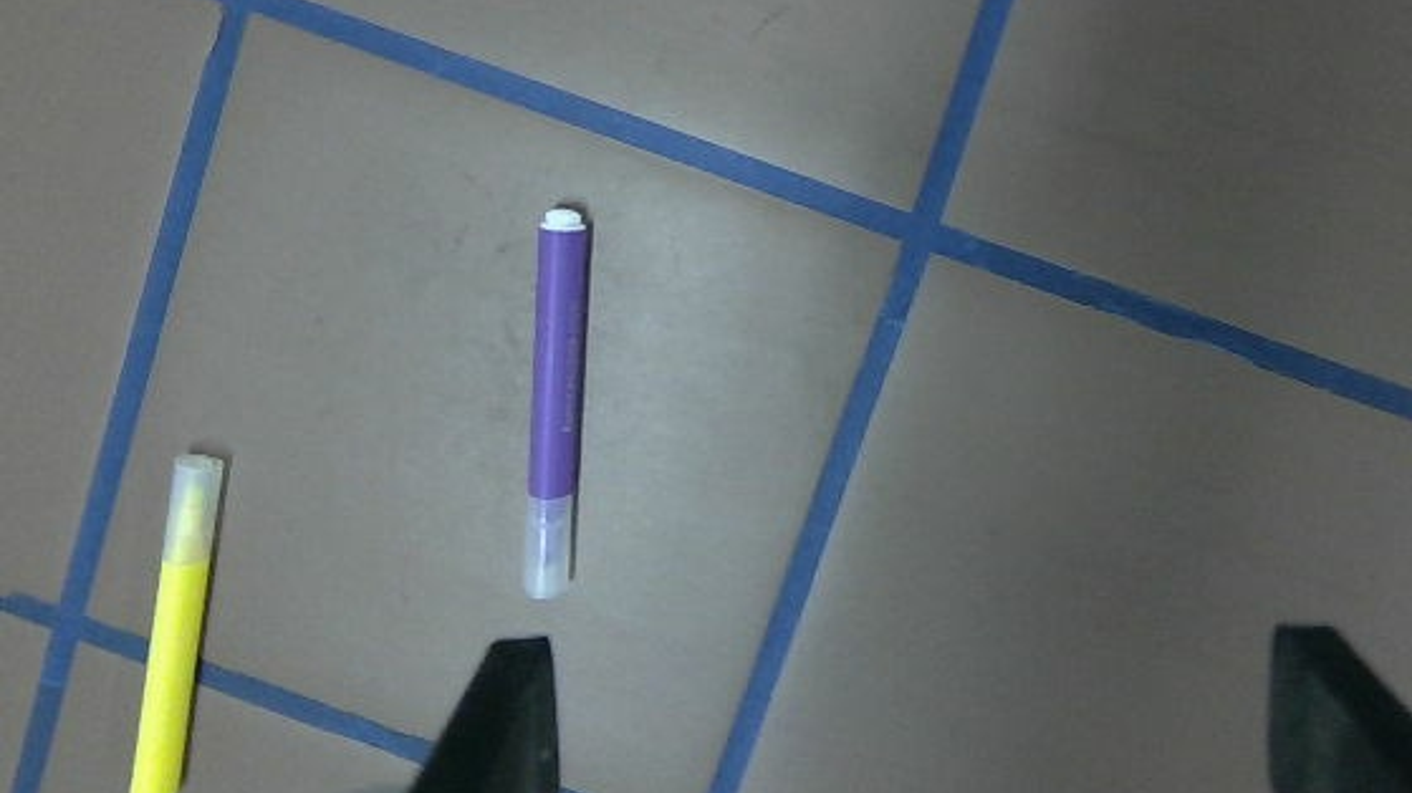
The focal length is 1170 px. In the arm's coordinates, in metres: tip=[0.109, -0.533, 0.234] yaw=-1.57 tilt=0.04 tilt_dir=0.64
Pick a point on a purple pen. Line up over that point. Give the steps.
Purple pen: at (564, 233)
Where the gripper would land: (876, 349)
Offset right in the image ≈ -0.103 m
Offset up in the image ≈ 0.042 m
Image right, in the arm's axes = (cos(yaw), sin(yaw)) = (cos(-1.57), sin(-1.57)) = (0.001, -1.000)
Image up, in the arm's axes = (-sin(yaw), cos(yaw)) = (1.000, 0.001)
Move = offset right × image right + offset up × image up = -0.103 × (0.001, -1.000) + 0.042 × (1.000, 0.001) = (0.042, 0.103) m
Goal = tip + move = (0.109, -0.533) + (0.042, 0.103) = (0.151, -0.430) m
Length of the move = √(0.042² + 0.103²) = 0.111 m
Lined up to begin with (within 0.02 m)? 0.111 ≥ 0.02, so no
